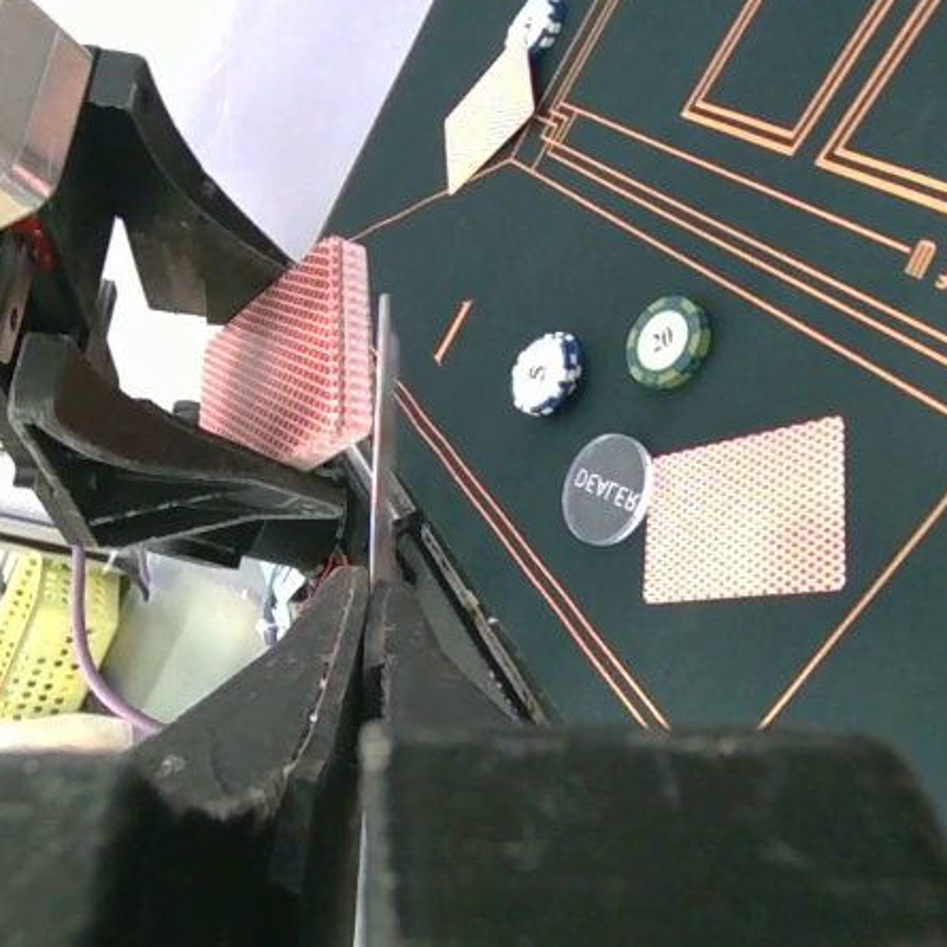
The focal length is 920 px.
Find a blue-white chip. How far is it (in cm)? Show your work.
Location: (552, 362)
Edge pixels: (546, 335), (546, 416)
Size in the image = 416 - 335 = 81 px
Actual size ≈ 4.1 cm
Depth = focal length * actual size / size in the image = 920 * 4.1 / 81 = 46.6 cm
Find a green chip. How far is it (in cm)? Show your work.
Location: (671, 335)
Edge pixels: (641, 383), (695, 302)
Size in the image = sqrt((695 - 641)^2 + (383 - 302)^2) = 97 px
Actual size ≈ 4.1 cm
Depth = focal length * actual size / size in the image = 920 * 4.1 / 97 = 38.9 cm
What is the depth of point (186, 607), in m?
0.790
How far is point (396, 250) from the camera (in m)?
0.638
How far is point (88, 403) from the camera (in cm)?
21.9
